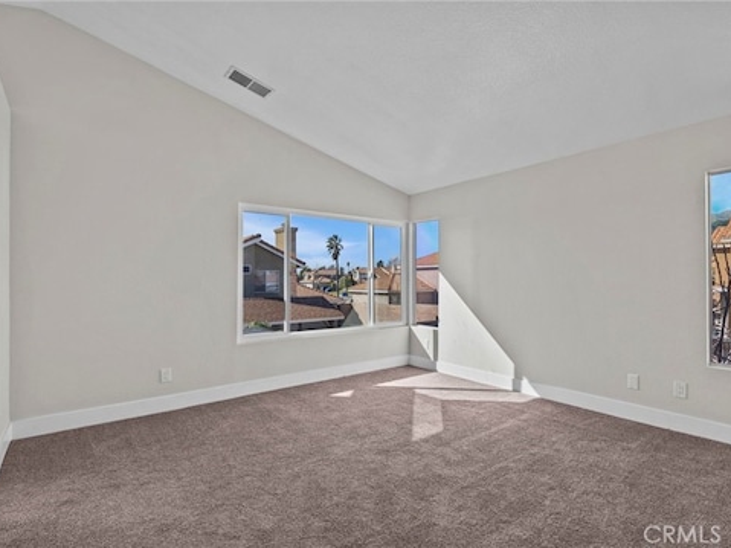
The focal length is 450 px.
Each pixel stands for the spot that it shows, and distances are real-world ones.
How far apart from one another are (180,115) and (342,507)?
12.0 feet

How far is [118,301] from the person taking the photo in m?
3.95

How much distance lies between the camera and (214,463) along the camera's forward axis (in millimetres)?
3009

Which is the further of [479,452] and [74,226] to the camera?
[74,226]

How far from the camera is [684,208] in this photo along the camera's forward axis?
3.32 metres

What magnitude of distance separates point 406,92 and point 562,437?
2974 millimetres

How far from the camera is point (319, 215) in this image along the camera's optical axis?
17.2 ft

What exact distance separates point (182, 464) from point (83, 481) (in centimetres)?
53

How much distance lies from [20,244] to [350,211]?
311cm

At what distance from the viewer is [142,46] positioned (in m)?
3.89

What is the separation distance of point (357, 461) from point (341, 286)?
283 centimetres

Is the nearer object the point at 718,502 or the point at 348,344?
the point at 718,502

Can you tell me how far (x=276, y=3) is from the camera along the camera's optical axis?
3.01 metres

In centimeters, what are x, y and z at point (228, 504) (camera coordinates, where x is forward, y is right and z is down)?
(247, -73, 124)

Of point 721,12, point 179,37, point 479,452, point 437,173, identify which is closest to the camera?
point 721,12

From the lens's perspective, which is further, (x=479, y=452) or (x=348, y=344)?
(x=348, y=344)

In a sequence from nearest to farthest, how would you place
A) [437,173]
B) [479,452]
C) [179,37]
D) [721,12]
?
[721,12], [479,452], [179,37], [437,173]

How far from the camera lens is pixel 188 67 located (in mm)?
4047

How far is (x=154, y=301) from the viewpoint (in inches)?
163

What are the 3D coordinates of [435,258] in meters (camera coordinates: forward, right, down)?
(5.71, 0.91, -0.19)

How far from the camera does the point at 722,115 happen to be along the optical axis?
3104mm

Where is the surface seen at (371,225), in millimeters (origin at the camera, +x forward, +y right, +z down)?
(5750, 92, -624)

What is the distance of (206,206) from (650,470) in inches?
164
